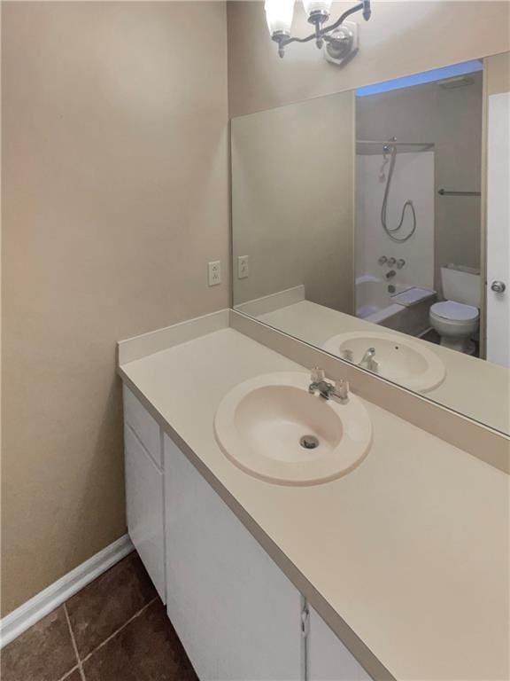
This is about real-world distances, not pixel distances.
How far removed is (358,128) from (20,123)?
38.6 inches

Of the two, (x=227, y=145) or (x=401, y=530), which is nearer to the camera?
(x=401, y=530)

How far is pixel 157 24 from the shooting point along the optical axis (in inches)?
51.4

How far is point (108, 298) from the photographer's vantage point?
136 cm

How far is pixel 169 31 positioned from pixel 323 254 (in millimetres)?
945

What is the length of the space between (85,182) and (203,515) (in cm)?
107

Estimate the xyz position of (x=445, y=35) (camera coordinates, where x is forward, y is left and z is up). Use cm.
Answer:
(93, -46, 74)

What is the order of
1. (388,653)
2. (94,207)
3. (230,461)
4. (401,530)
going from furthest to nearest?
(94,207)
(230,461)
(401,530)
(388,653)

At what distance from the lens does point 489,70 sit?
88cm

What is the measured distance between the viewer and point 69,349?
4.28 ft

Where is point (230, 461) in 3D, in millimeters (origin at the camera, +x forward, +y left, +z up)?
(928, 59, -292)

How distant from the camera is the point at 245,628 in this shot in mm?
857

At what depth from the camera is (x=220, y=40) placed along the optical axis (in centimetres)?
151

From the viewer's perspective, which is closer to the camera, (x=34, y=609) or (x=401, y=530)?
(x=401, y=530)

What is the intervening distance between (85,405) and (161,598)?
0.72m

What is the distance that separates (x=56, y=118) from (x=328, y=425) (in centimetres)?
122

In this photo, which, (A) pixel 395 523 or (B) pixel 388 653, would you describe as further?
(A) pixel 395 523

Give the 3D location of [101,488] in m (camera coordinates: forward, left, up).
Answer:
(1.50, 0.60, -0.57)

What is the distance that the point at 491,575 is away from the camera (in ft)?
2.18

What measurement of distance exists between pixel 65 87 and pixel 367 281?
1.09m

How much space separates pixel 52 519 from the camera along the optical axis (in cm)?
137

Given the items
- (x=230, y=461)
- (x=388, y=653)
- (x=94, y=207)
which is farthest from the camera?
(x=94, y=207)

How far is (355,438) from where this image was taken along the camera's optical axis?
0.98m
